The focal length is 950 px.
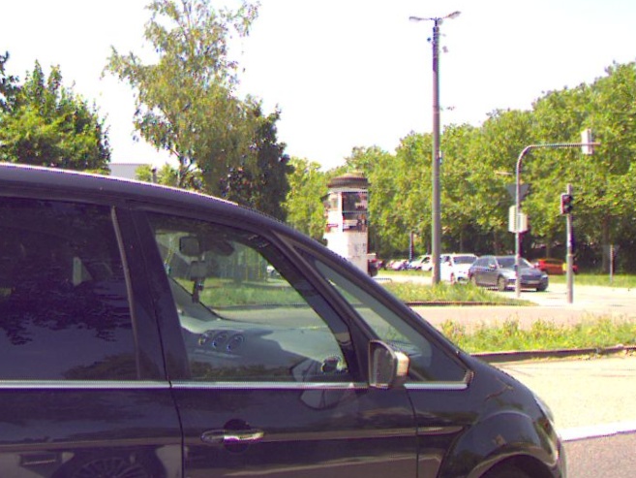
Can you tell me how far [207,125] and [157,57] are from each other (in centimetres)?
375

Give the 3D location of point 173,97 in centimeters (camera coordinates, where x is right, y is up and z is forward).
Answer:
(-590, 553, 3863)

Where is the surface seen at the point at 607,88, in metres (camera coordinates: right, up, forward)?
(20.04, 10.51, 76.19)

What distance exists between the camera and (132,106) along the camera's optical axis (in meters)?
40.5

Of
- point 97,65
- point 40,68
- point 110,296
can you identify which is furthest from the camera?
point 97,65

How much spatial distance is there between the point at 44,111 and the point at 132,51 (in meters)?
9.27

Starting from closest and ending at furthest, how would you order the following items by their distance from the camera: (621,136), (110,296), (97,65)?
(110,296), (97,65), (621,136)

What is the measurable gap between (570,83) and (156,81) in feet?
182

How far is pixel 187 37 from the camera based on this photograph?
4074cm

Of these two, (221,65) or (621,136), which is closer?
(221,65)

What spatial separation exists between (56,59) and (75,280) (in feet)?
103

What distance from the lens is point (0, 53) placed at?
17113mm

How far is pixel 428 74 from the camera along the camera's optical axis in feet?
133

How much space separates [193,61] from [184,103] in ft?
10.2

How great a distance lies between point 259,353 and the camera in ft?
10.2

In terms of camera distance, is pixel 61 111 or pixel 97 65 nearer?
pixel 61 111

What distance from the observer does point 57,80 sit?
106ft

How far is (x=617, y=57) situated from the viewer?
7516 centimetres

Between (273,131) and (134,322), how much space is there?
41187 mm

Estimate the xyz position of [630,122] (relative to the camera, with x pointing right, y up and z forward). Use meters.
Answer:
(19.40, 7.31, 68.57)

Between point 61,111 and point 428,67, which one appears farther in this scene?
point 428,67

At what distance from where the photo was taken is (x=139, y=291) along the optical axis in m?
4.55

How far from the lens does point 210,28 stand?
3942cm
